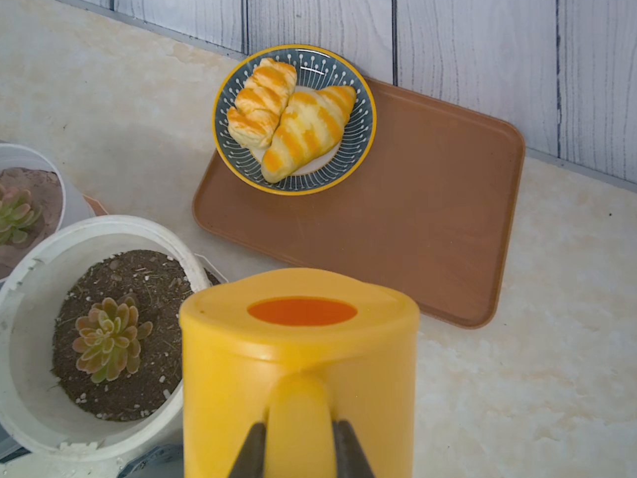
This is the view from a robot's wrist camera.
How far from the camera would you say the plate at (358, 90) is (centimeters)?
Along the camera's viewing axis, the plate at (358, 90) is 43.2 cm out.
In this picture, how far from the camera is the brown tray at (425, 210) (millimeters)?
The camera is separated from the brown tray at (425, 210) by 429 mm.
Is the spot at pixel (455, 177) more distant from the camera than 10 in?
Yep
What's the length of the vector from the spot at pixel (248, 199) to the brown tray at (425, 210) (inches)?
As the crow flies, the spot at pixel (248, 199) to the brown tray at (425, 210) is 8.8 in.
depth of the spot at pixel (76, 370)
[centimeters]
The spot at pixel (76, 370) has a depth from the camera of 27.0 cm.
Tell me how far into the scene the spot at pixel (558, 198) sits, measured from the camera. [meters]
The spot at pixel (558, 198) sits 0.451 m from the camera.
